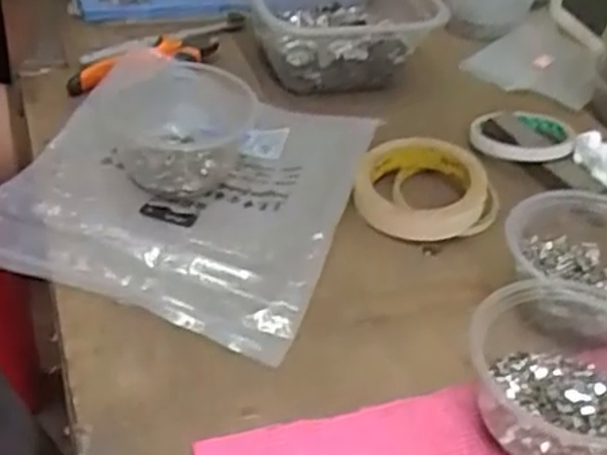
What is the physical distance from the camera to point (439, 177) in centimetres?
64.8

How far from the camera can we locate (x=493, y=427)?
0.440 meters

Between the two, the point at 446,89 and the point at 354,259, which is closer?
the point at 354,259

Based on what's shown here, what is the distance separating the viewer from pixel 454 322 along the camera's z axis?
0.539 meters

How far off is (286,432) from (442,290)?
0.574 feet

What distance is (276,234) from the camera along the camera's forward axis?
56.9 centimetres

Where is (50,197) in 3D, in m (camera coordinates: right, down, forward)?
(-0.185, -0.022, 0.580)

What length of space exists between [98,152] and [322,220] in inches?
7.18

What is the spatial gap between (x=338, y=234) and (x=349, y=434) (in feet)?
0.558

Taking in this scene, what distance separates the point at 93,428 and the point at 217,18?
48.2 cm

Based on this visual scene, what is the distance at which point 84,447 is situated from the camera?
1.419 feet

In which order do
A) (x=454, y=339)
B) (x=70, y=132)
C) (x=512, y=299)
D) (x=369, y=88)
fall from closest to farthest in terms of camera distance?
(x=512, y=299), (x=454, y=339), (x=70, y=132), (x=369, y=88)

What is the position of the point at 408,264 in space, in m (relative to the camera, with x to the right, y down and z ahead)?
(0.075, 0.026, 0.575)

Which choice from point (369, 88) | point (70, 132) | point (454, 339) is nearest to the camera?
point (454, 339)

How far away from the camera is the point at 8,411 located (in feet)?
2.893

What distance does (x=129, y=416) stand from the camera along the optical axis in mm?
447

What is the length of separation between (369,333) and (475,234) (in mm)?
136

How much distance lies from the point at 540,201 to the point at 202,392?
266 mm

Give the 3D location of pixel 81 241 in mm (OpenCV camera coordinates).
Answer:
(-155, 10, 554)

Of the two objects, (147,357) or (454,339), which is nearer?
(147,357)

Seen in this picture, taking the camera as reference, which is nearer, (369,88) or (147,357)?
(147,357)

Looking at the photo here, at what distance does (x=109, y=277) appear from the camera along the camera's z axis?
1.791ft

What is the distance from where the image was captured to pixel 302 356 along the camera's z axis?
495 mm
